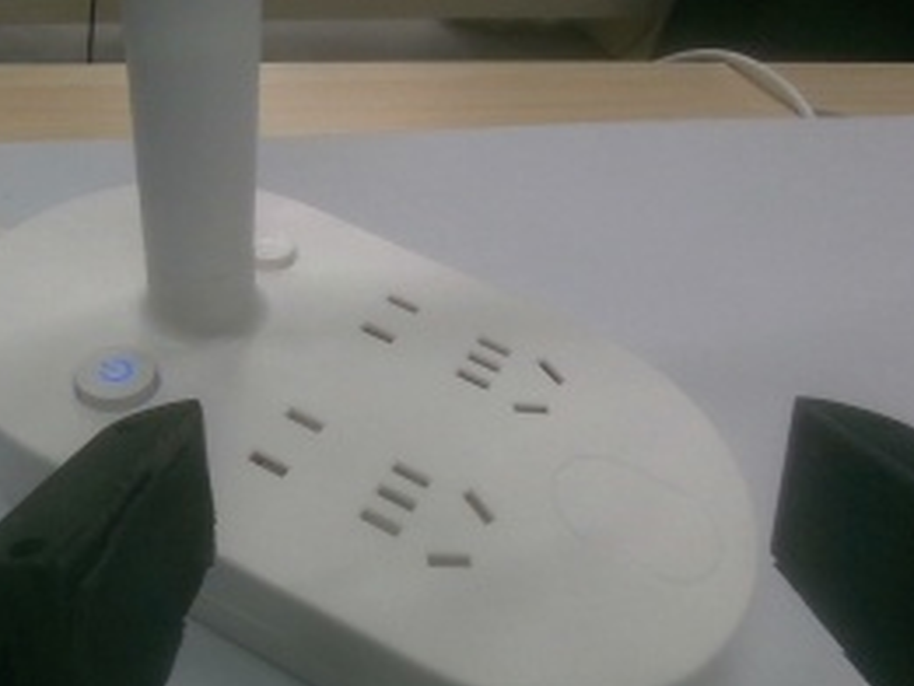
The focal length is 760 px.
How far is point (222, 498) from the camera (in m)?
0.137
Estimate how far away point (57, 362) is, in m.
0.151
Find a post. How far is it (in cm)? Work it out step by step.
Position in the image: (194, 148)
Edge pixels: (138, 155), (257, 155)
Size in the image = 257 - 138 = 119 px
Physical size ~ 2.1 cm
Depth = focal length * physical size / size in the image = 760 * 2.1 / 119 = 13.4 cm
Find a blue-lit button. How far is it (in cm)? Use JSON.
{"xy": [113, 376], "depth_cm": 14.8}
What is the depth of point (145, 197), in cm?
14.2
